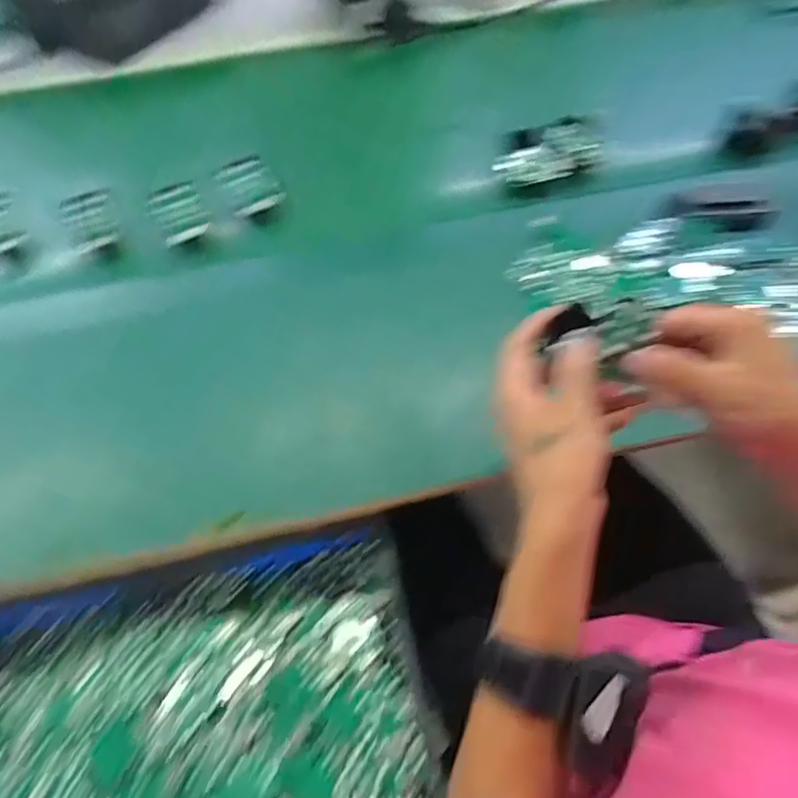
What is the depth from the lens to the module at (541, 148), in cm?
63.2
